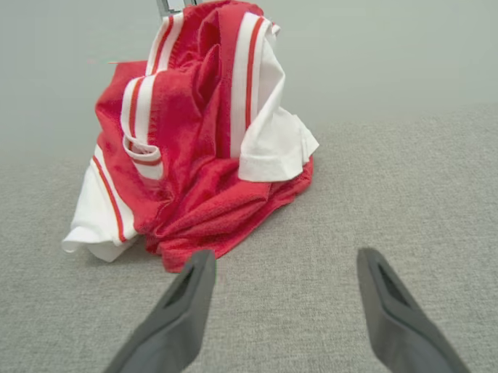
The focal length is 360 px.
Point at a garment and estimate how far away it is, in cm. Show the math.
Location: (201, 138)
Endpoints: (171, 271), (238, 1)
Size in pixels = √((238 - 171)² + (271 - 1)²) = 278 px
True size ≈ 18.6 cm
Distance = focal length × true size / size in pixels = 360 × 18.6 / 278 = 24.1 cm
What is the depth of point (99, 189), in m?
0.26
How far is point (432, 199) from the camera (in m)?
0.27
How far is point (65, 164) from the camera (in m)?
0.39
